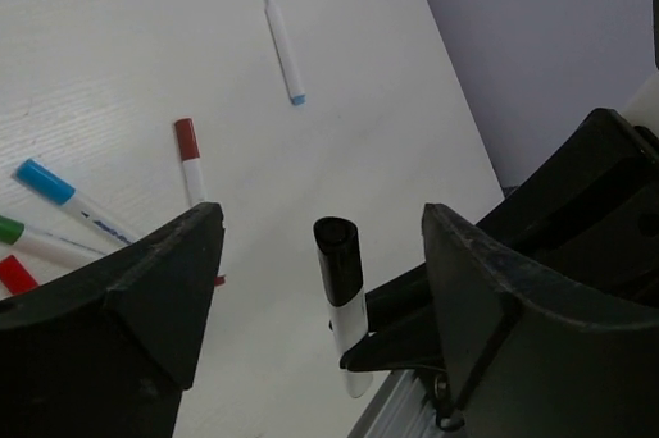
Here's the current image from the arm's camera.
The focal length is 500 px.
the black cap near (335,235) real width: 1.1 cm
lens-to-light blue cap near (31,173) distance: 28.0 cm
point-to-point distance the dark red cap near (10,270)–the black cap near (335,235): 21.8 cm
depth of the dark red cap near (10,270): 26.5 cm
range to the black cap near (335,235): 13.9 cm
